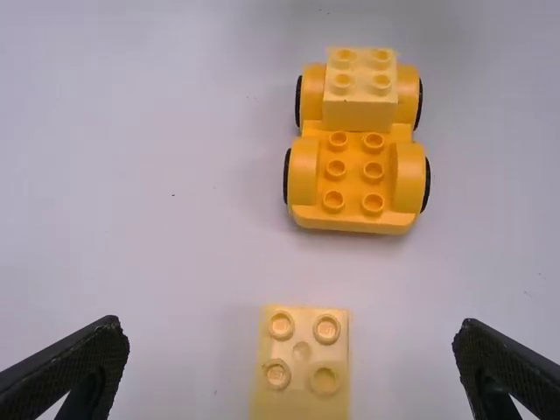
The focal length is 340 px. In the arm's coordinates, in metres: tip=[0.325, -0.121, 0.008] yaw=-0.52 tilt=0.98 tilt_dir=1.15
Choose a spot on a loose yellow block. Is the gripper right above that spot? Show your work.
Loose yellow block: pixel (302, 389)
Where the gripper would land: (300, 350)
Offset right in the picture ≈ 0.000 m
Offset up in the picture ≈ -0.013 m
Picture right, in the arm's axes = (cos(yaw), sin(yaw)) = (cos(-0.52), sin(-0.52)) = (0.868, -0.497)
Picture up, in the arm's axes = (-sin(yaw), cos(yaw)) = (0.497, 0.868)
Move = offset right × picture right + offset up × picture up = 0.000 × (0.868, -0.497) + (-0.013) × (0.497, 0.868) = (-0.006, -0.011) m
Target = tip + move = (0.325, -0.121) + (-0.006, -0.011) = (0.319, -0.132) m
Distance to move = √((-0.006)² + (-0.011)²) = 0.013 m
Lined up (within 0.02 m)? 0.013 < 0.02, so yes
